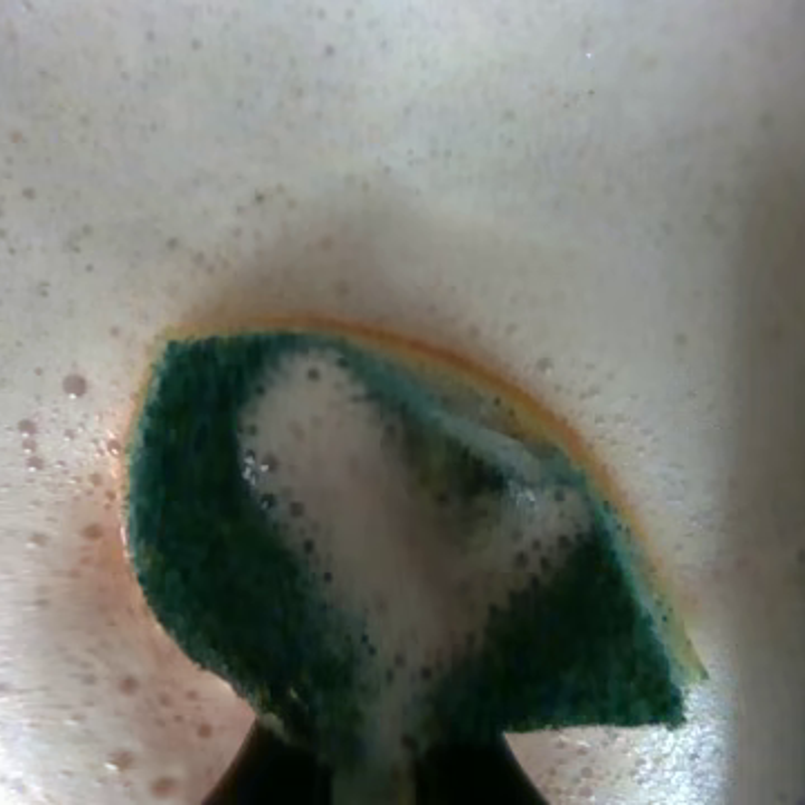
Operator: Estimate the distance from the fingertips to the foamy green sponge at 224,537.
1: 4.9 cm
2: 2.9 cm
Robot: 2
